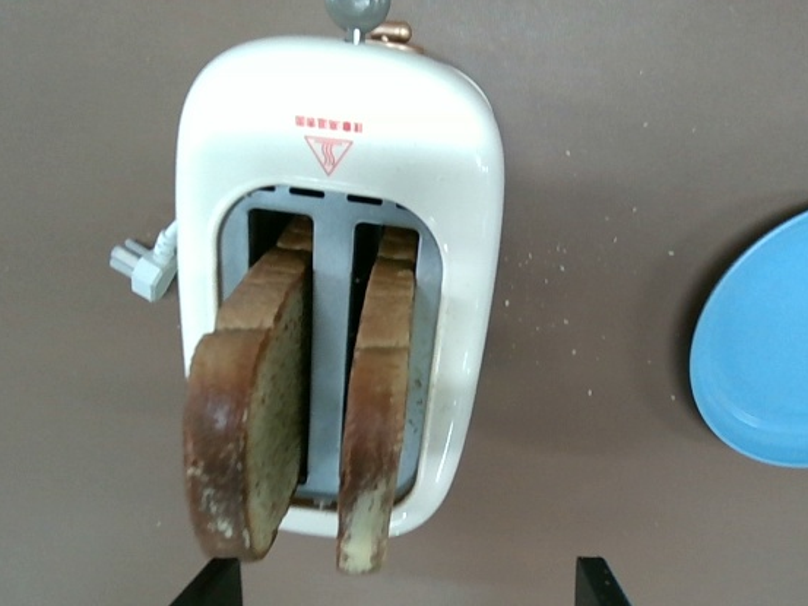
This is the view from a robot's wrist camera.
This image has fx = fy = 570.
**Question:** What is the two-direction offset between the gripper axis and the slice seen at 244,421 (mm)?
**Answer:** left 52, then up 41

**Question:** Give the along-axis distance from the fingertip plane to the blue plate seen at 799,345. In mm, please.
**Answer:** 241

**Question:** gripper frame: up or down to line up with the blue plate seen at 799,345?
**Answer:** up

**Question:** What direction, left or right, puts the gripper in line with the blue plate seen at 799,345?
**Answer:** right

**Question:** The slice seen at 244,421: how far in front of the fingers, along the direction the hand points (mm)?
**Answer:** 13

